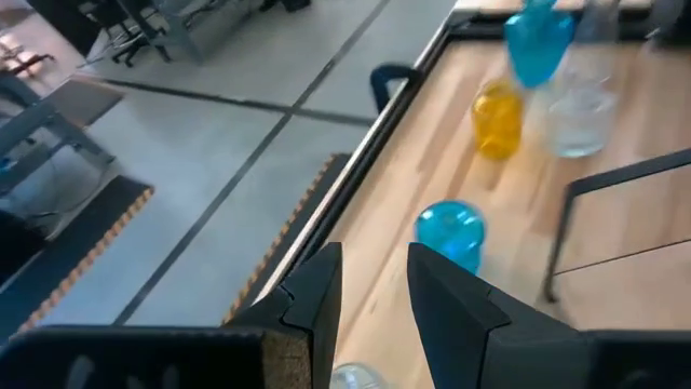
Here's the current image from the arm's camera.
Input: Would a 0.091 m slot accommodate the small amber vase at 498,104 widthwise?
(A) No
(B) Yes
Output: (B)
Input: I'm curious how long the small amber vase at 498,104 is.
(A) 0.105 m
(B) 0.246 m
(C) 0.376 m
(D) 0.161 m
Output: (A)
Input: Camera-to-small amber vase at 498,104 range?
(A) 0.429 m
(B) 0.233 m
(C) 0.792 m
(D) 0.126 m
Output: (A)
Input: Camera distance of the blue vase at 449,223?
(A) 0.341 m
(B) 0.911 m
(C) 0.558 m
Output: (A)
